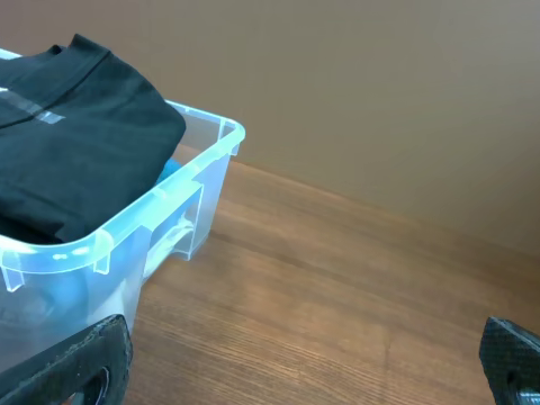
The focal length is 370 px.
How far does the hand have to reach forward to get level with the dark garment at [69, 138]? 7.8 in.
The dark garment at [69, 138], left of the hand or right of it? Left.
